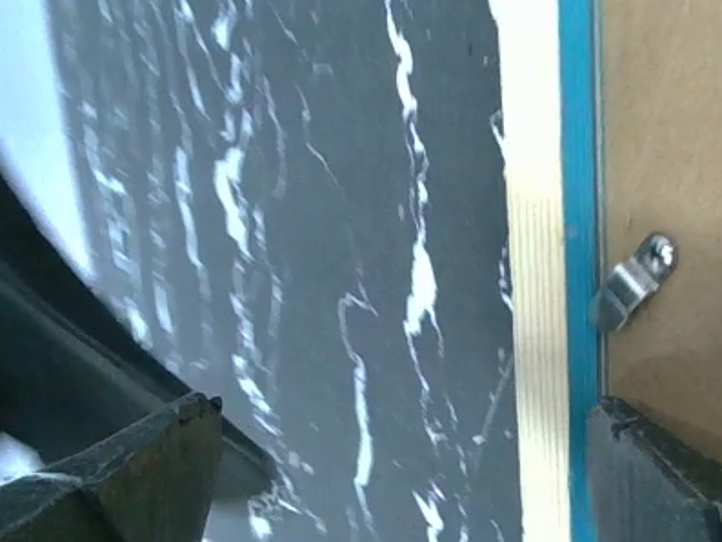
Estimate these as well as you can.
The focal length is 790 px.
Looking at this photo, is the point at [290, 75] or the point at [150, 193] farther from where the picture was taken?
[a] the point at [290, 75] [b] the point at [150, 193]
[b] the point at [150, 193]
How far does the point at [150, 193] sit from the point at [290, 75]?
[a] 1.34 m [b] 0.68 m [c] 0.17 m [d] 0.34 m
[c] 0.17 m
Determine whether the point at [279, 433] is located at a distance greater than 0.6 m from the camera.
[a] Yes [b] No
[b] No
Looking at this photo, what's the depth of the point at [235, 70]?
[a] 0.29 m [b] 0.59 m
[a] 0.29 m
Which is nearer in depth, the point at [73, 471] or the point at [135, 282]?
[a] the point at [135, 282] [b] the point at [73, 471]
[b] the point at [73, 471]
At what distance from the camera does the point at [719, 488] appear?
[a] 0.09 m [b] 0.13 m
[a] 0.09 m
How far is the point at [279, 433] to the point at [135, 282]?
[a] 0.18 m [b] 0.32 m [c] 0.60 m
[a] 0.18 m
